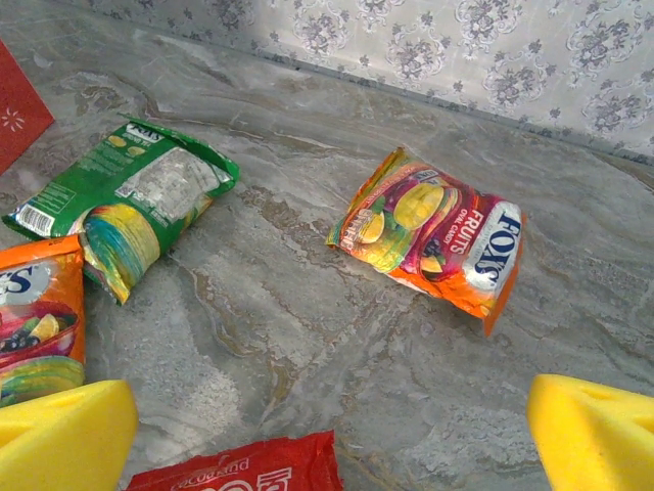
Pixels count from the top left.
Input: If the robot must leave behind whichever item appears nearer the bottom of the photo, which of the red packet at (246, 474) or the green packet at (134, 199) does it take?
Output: the green packet
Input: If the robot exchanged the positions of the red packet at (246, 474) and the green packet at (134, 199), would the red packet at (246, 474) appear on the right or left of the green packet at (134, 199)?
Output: left
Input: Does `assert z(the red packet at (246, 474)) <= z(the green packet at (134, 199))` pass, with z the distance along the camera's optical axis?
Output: yes
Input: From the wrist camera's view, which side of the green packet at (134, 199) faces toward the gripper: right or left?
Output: right
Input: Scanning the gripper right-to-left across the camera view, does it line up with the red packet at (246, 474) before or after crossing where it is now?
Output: after
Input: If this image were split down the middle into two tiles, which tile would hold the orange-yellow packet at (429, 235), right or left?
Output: right
